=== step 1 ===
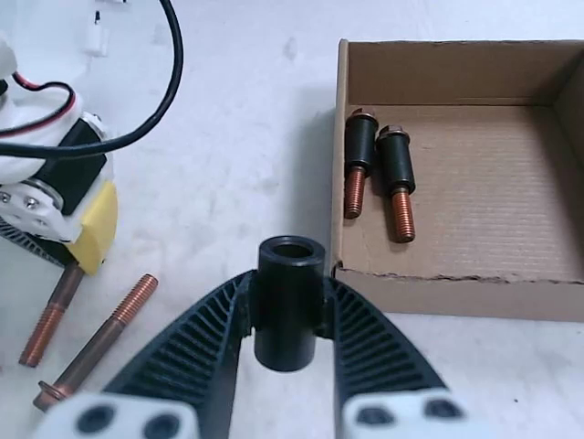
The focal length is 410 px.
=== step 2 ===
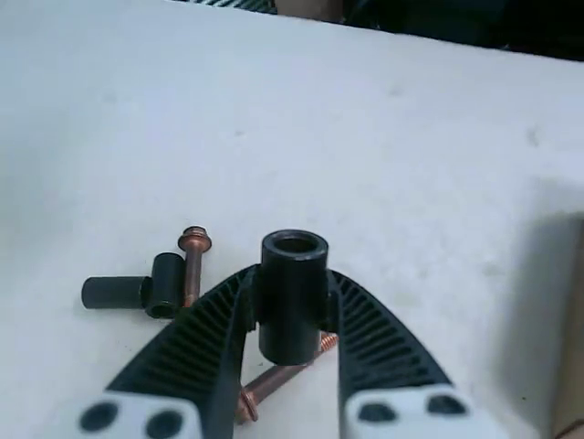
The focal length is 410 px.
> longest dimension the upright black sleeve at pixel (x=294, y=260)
Looks like 1.7in.
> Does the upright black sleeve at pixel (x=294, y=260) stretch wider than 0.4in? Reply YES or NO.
YES
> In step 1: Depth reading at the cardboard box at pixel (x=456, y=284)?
6.8in.
